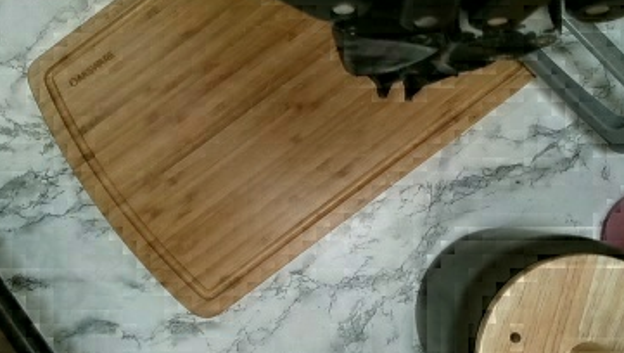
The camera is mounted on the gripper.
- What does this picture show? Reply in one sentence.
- It shows a view from above of a black gripper over a grooved wooden board on a marble-patterned surface, with a round wooden item nearby.
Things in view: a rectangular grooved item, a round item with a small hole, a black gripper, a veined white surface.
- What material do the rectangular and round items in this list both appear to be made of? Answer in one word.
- Wood
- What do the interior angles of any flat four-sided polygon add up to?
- They add up to 360 degrees.
- Tell me if the spot at (417, 338) is nearer to the camera than 43 inches.
- Yes
- Distance of the point @ (223, 151) from the lens?
- 19.3 inches
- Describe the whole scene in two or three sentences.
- A wooden board with a groove running around its edge lies at an angle on a white surface with grey marble-like veining. A black gripper reaches in from the top, and a round, pale wooden object sits in the bottom right corner. A grey item is partly visible at the upper right, with a bit of something dark pink or purple at the right edge.
